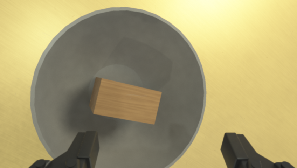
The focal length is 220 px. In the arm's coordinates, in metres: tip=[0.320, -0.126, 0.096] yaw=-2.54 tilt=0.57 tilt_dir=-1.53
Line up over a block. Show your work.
Block: pixel (124, 101)
Where the gripper would land: (128, 115)
Offset right in the picture ≈ -0.004 m
Offset up in the picture ≈ 0.014 m
Picture right, in the arm's axes = (cos(yaw), sin(yaw)) = (cos(-2.54), sin(-2.54)) = (-0.824, -0.566)
Picture up, in the arm's axes = (-sin(yaw), cos(yaw)) = (0.566, -0.824)
Move = offset right × picture right + offset up × picture up = -0.004 × (-0.824, -0.566) + 0.014 × (0.566, -0.824) = (0.011, -0.009) m
New position = tip + move = (0.320, -0.126) + (0.011, -0.009) = (0.331, -0.135) m
Length of the move = √(0.011² + (-0.009)²) = 0.014 m
Lined up before the move (within 0.02 m)? 0.014 < 0.02, so yes
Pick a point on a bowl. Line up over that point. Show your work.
Bowl: pixel (126, 60)
Where the gripper would land: (128, 115)
Offset right in the picture ≈ 0.010 m
Offset up in the picture ≈ 0.056 m
Picture right, in the arm's axes = (cos(yaw), sin(yaw)) = (cos(-2.54), sin(-2.54)) = (-0.824, -0.566)
Picture up, in the arm's axes = (-sin(yaw), cos(yaw)) = (0.566, -0.824)
Move = offset right × picture right + offset up × picture up = 0.010 × (-0.824, -0.566) + 0.056 × (0.566, -0.824) = (0.023, -0.052) m
New position = tip + move = (0.320, -0.126) + (0.023, -0.052) = (0.343, -0.178) m
Length of the move = √(0.023² + (-0.052)²) = 0.057 m
Lined up before the move (within 0.02 m)? 0.057 ≥ 0.02, so no
